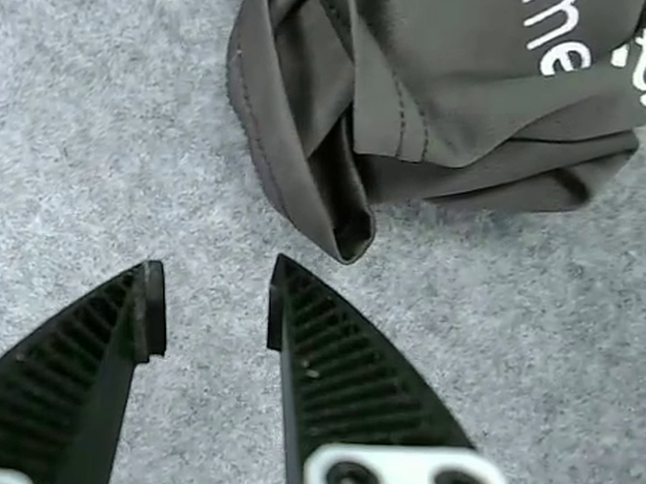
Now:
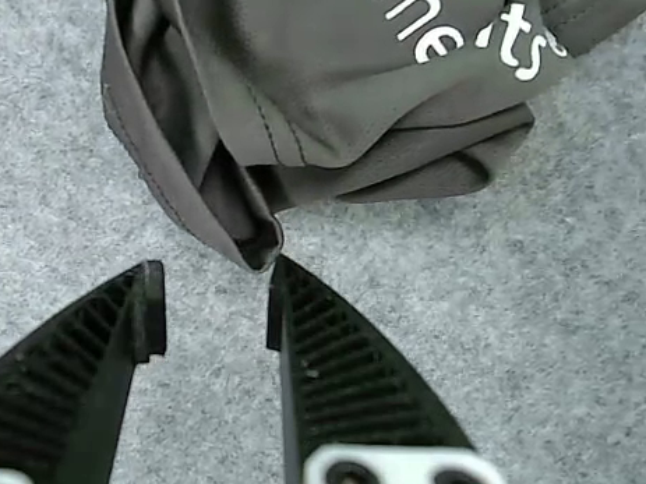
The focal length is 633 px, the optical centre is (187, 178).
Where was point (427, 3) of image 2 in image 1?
[566, 16]
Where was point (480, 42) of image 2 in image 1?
[617, 61]
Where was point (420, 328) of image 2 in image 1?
[468, 341]
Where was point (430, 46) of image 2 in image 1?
[557, 60]
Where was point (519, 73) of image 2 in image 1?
[644, 98]
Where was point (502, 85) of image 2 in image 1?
[625, 108]
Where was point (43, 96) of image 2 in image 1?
[134, 59]
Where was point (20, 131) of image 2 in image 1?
[103, 91]
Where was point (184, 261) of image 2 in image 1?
[247, 245]
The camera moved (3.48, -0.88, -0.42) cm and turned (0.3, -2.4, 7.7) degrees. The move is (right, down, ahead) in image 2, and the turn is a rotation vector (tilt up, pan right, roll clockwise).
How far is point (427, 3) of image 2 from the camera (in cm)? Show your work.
Same point in image 1: (566, 16)
Lens distortion: small
Without the rotation = (566, 16) rotated by (-0.3, 2.4, -7.7) degrees = (576, -37)
Shift in x = 576 − 427 = 149 px
Pixels from centre = 576 − 187 = 389 px
Depth = (focal length × move right − pixels from centre × move ahead) ÷ shift = (633 × 3.48 − 389 × (-0.42)) ÷ 149 = (2202.84 − (-163.38)) ÷ 149 = 2366.22 ÷ 149 = 15.9 cm
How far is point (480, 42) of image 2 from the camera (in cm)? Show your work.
Same point in image 1: (617, 61)
Lens distortion: small
Without the rotation = (617, 61) rotated by (-0.3, 2.4, -7.7) degrees = (636, 1)
Shift in x = 636 − 480 = 156 px
Pixels from centre = 636 − 187 = 449 px
Depth = (focal length × move right − pixels from centre × move ahead) ÷ shift = (633 × 3.48 − 449 × (-0.42)) ÷ 156 = (2202.84 − (-188.58)) ÷ 156 = 2391.42 ÷ 156 = 15.3 cm
